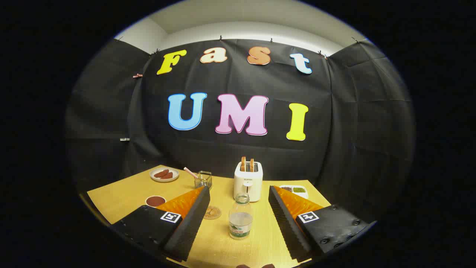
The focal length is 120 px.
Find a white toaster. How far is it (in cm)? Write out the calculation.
Pixel: (248, 179)
Edge pixels: (234, 181), (262, 182)
Size in the image = sqrt((262 - 234)^2 + (182 - 181)^2) = 28 px
True size: about 11.3 cm
Distance = focal length * true size / size in the image = 120 * 11.3 / 28 = 48.4 cm
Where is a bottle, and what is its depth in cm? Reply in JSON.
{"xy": [240, 216], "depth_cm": 20.8}
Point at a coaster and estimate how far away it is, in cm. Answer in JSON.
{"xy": [214, 212], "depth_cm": 36.1}
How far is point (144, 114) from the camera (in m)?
0.877
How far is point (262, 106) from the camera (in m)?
0.775
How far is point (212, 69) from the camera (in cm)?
78.0
